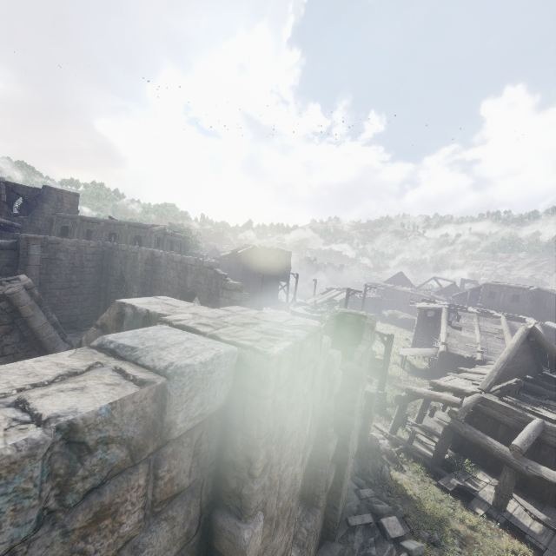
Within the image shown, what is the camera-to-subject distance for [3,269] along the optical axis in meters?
15.5

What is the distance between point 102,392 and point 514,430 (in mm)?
16362

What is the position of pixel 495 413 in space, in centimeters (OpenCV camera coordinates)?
(975, 609, 1246)

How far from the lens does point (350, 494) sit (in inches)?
348

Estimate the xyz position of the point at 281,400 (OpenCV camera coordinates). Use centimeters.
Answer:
(3, 105, 238)

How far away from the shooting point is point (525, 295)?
32.0 metres

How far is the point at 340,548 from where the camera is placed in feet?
23.9

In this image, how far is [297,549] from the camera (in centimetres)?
557

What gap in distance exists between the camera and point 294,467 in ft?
9.94

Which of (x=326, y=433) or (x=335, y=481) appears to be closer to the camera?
(x=326, y=433)

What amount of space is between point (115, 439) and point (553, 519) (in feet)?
52.8

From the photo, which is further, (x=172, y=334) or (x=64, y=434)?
(x=172, y=334)

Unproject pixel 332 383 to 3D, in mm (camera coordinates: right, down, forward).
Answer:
(1068, 2076, 5469)

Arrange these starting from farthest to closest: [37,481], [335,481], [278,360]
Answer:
[335,481]
[278,360]
[37,481]

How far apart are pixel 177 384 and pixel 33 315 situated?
15.1 metres

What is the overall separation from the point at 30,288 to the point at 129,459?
15016 mm

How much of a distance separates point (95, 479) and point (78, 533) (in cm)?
24

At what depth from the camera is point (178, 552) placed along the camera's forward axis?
197 centimetres

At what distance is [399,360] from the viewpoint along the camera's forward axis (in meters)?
26.6

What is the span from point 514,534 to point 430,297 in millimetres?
43903

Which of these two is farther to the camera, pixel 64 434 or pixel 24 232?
pixel 24 232

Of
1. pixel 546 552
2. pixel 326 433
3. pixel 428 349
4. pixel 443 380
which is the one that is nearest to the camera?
pixel 326 433

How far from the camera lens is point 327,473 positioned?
6609 millimetres
